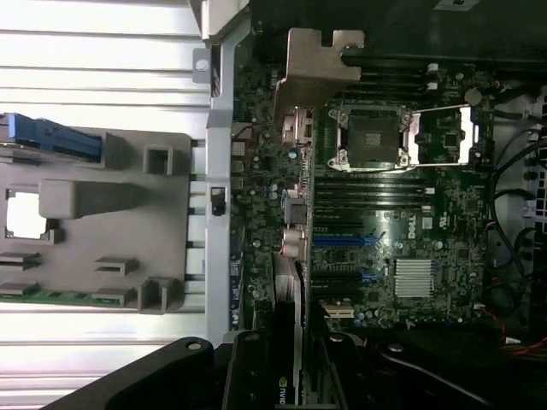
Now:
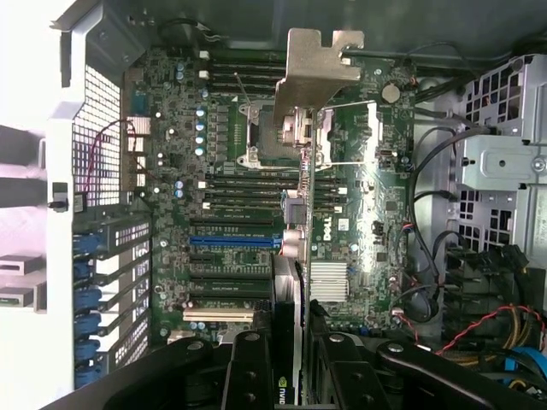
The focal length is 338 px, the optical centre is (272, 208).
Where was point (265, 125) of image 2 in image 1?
[354, 129]
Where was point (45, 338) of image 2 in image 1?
[138, 337]
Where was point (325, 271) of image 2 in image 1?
[409, 267]
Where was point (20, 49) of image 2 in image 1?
[114, 58]
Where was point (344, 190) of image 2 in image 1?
[432, 190]
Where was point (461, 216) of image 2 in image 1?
[538, 213]
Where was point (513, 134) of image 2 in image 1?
out of view
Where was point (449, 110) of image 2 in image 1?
[525, 112]
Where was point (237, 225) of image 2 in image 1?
[326, 225]
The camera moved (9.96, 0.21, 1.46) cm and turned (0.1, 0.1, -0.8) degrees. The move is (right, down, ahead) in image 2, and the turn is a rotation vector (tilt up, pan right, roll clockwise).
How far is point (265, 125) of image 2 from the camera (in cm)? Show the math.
Match in image 1: (354, 129)
Lens distortion: small
With the camera's turn undone = (354, 129) rotated by (-0.1, -0.1, 0.8) degrees = (354, 131)
Shift in x = 354 - 265 = 89 px
Pixels from centre = 354 - 272 = 82 px
Depth = (focal length * move right - pixels from centre * move ahead) / shift = (338 * 9.96 - 82 * 1.46) / 89 = (3366.48 - 119.72) / 89 = 3246.76 / 89 = 36.5 cm
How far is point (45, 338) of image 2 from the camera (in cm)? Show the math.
Match in image 1: (138, 337)
Lens distortion: small
With the camera's turn undone = (138, 337) rotated by (-0.1, -0.1, 0.8) degrees = (135, 336)
Shift in x = 135 - 45 = 90 px
Pixels from centre = 135 - 272 = -137 px
Depth = (focal length * move right - pixels from centre * move ahead) / shift = (338 * 9.96 - (-137) * 1.46) / 90 = (3366.48 - (-200.02)) / 90 = 3566.5 / 90 = 39.6 cm
